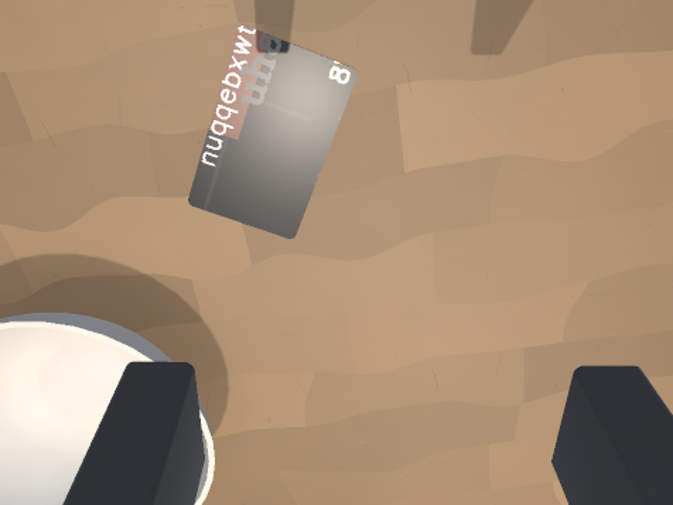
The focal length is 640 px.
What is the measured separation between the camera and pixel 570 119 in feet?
0.94

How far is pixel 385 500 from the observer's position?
39.1cm

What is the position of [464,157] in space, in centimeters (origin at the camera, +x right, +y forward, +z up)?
(5.9, 29.5, 4.3)

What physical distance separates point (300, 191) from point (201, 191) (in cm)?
4.7

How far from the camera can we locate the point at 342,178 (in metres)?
0.30

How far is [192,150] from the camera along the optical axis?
0.29 meters

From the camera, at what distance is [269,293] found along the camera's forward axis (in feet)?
1.07

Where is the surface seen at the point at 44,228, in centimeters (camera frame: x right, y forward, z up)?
(-14.2, 30.9, 1.2)

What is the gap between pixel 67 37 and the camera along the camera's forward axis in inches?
10.67

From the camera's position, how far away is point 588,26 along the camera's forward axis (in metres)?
0.27

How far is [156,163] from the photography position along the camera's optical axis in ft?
0.97
